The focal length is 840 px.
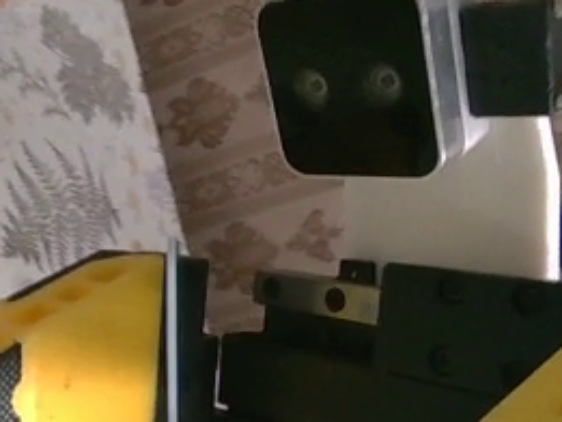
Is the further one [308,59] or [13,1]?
[13,1]

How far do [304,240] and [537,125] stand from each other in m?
0.577

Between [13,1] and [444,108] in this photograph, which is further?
[13,1]

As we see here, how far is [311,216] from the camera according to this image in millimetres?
759

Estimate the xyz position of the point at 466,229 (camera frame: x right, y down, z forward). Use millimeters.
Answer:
(41, 5, 196)

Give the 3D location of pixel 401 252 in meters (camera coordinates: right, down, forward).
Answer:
(0.028, 0.010, 0.206)

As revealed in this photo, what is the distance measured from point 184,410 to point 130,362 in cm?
2.6

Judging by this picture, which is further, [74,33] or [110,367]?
[74,33]

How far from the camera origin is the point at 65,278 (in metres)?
0.197

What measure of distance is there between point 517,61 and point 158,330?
3.79 inches

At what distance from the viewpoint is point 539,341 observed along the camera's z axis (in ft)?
0.555

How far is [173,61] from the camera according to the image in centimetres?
80.8

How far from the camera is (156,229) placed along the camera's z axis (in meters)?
0.673

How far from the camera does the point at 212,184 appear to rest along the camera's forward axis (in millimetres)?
789

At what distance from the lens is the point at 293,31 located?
18.7cm

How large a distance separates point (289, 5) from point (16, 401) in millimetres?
102

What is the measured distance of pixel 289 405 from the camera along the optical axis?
0.671 ft

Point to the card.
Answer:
(169, 416)
